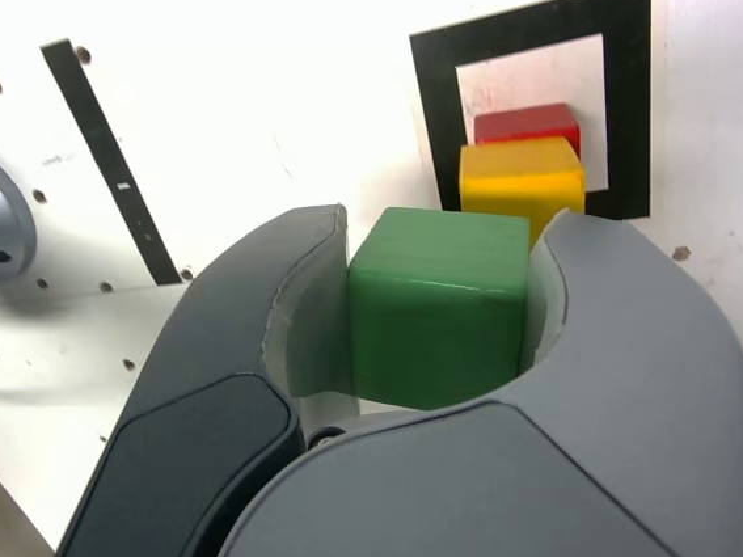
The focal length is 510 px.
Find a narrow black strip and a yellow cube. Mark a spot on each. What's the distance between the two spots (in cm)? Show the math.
Narrow black strip: pixel (59, 54), depth ≈ 26.8 cm
Yellow cube: pixel (531, 178), depth ≈ 16.8 cm
Gap in the image plane ≈ 22.8 cm
Depth gap = 26.8 − 16.8 = 10.0 cm
Total distance = √(gap in the image plane² + depth gap²) = √(22.8² + 10.0²) = 24.9 cm
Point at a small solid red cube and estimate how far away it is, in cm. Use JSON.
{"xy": [552, 119], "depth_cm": 21.0}
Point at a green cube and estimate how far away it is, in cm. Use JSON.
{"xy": [438, 277], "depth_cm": 11.4}
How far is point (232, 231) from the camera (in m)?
0.299
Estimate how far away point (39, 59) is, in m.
0.272
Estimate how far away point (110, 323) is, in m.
0.357
